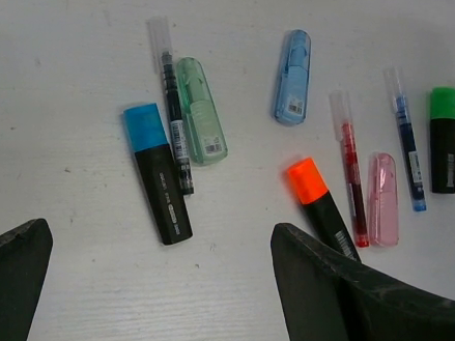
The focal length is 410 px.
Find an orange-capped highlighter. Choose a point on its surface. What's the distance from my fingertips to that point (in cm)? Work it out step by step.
Where the fingertips would meet: at (158, 231), depth ≈ 14.9 cm
Orange-capped highlighter: at (320, 209), depth ≈ 33.6 cm
Ahead = object depth - fingertip depth = 33.6 - 14.9 = 18.7 cm
Right of the fingertips ≈ 12.7 cm
Down from the fingertips ≈ 0.4 cm
Total distance = √(ahead² + right² + down²) = √(18.7² + 12.7² + 0.4²) = 22.6 cm
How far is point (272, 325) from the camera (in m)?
0.331
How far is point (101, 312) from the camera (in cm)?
29.0
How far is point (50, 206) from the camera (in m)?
0.286
